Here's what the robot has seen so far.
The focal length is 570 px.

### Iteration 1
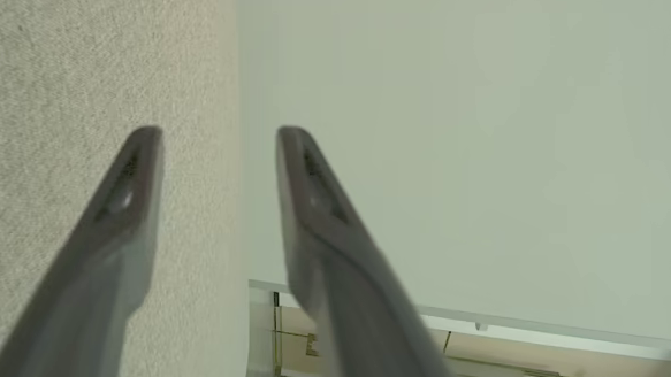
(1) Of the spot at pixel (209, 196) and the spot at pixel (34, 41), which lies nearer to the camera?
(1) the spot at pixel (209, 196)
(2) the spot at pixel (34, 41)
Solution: (2) the spot at pixel (34, 41)

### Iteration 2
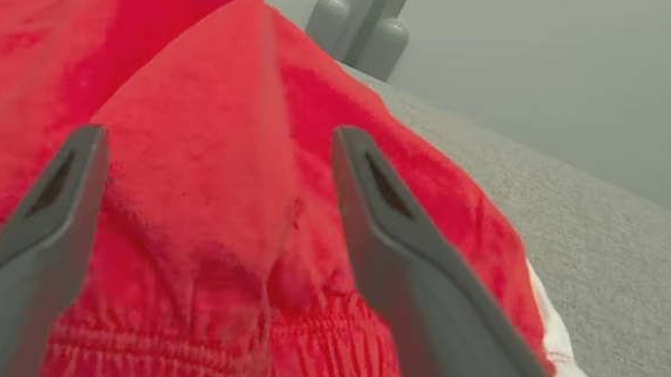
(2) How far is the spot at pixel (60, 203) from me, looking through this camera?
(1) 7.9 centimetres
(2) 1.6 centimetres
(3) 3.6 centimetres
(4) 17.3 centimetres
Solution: (1) 7.9 centimetres
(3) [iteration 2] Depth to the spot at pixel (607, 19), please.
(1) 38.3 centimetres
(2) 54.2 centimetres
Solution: (2) 54.2 centimetres
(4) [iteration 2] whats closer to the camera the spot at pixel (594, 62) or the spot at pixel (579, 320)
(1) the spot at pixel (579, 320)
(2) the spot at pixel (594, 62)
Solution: (1) the spot at pixel (579, 320)
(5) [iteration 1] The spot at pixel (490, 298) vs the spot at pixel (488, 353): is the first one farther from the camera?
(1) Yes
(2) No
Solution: (2) No
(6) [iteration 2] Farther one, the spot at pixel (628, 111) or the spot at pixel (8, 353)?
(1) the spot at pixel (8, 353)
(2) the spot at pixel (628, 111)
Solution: (2) the spot at pixel (628, 111)
